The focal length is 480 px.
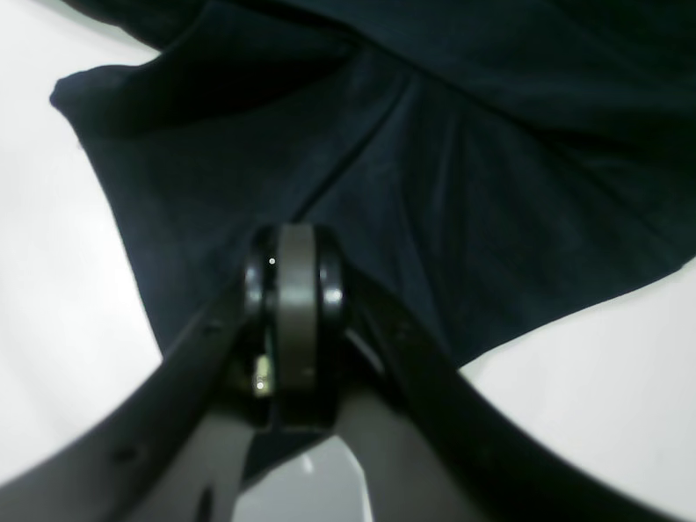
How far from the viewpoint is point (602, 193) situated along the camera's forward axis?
26.5 cm

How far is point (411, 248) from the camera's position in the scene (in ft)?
0.746

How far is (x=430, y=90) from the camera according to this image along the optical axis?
247 mm

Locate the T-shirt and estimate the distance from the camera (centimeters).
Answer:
(484, 179), 24.9 centimeters

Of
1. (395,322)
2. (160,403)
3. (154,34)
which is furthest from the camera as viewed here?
(154,34)

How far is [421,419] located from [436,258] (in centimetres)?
17.1

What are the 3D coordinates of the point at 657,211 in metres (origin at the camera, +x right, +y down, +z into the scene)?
(0.161, -0.026, 0.270)

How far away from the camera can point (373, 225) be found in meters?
0.224

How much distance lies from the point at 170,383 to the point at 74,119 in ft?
0.568

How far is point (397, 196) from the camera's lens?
0.230 metres

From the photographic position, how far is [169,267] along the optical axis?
0.193 meters

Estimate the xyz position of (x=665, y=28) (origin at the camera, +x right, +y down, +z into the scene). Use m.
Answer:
(0.176, -0.130, 0.290)

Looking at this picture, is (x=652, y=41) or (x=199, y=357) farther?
(x=652, y=41)

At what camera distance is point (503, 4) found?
0.263m

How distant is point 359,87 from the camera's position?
0.786ft

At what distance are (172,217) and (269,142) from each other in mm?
58

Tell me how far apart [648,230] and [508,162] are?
0.275ft

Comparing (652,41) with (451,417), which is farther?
(652,41)
